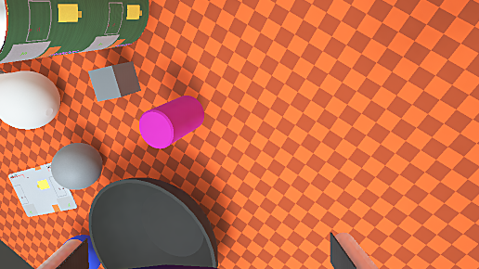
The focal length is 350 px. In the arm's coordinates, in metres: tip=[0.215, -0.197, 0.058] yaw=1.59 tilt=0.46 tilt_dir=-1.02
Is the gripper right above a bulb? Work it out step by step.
Bulb: at (18, 96)
Going straight down, the gripper lands at: (291, 140)
Offset right in the picture ≈ -0.221 m
Offset up in the picture ≈ 0.024 m
Picture right, in the arm's axes = (cos(yaw), sin(yaw)) = (cos(1.59), sin(1.59)) = (-0.019, 1.000)
Picture up, in the arm's axes = (-sin(yaw), cos(yaw)) = (-1.000, -0.019)
Move = offset right · picture right + offset up · picture up = -0.221 · (-0.019, 1.000) + 0.024 · (-1.000, -0.019) = (-0.020, -0.221) m
Goal = tip + move = (0.215, -0.197) + (-0.020, -0.221) = (0.195, -0.418) m
Length of the move = √((-0.020)² + (-0.221)²) = 0.222 m
Lined up (within 0.02 m)? 0.222 ≥ 0.02, so no
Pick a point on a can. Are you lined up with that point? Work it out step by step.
Can: at (36, 1)
Going straight down, the gripper lands at: (291, 140)
Offset right in the picture ≈ -0.113 m
Offset up in the picture ≈ 0.096 m
Picture right, in the arm's axes = (cos(yaw), sin(yaw)) = (cos(1.59), sin(1.59)) = (-0.019, 1.000)
Picture up, in the arm's axes = (-sin(yaw), cos(yaw)) = (-1.000, -0.019)
Move = offset right · picture right + offset up · picture up = -0.113 · (-0.019, 1.000) + 0.096 · (-1.000, -0.019) = (-0.094, -0.115) m
Goal = tip + move = (0.215, -0.197) + (-0.094, -0.115) = (0.121, -0.312) m
Length of the move = √((-0.094)² + (-0.115)²) = 0.149 m
Lined up (within 0.02 m)? 0.149 ≥ 0.02, so no
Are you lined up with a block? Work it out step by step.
Block: at (114, 81)
Going straight down, the gripper lands at: (291, 140)
Offset right in the picture ≈ -0.136 m
Offset up in the picture ≈ 0.040 m
Picture right, in the arm's axes = (cos(yaw), sin(yaw)) = (cos(1.59), sin(1.59)) = (-0.019, 1.000)
Picture up, in the arm's axes = (-sin(yaw), cos(yaw)) = (-1.000, -0.019)
Move = offset right · picture right + offset up · picture up = -0.136 · (-0.019, 1.000) + 0.040 · (-1.000, -0.019) = (-0.037, -0.137) m
Goal = tip + move = (0.215, -0.197) + (-0.037, -0.137) = (0.178, -0.334) m
Length of the move = √((-0.037)² + (-0.137)²) = 0.142 m
Lined up (within 0.02 m)? 0.142 ≥ 0.02, so no
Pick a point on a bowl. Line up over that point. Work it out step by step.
Bowl: at (149, 226)
Going straight down, the gripper lands at: (291, 140)
Offset right in the picture ≈ -0.132 m
Offset up in the picture ≈ -0.104 m
Picture right, in the arm's axes = (cos(yaw), sin(yaw)) = (cos(1.59), sin(1.59)) = (-0.019, 1.000)
Picture up, in the arm's axes = (-sin(yaw), cos(yaw)) = (-1.000, -0.019)
Move = offset right · picture right + offset up · picture up = -0.132 · (-0.019, 1.000) + (-0.104) · (-1.000, -0.019) = (0.107, -0.130) m
Goal = tip + move = (0.215, -0.197) + (0.107, -0.130) = (0.322, -0.327) m
Length of the move = √(0.107² + (-0.130)²) = 0.168 m
Lined up to begin with (within 0.02 m)? 0.168 ≥ 0.02, so no
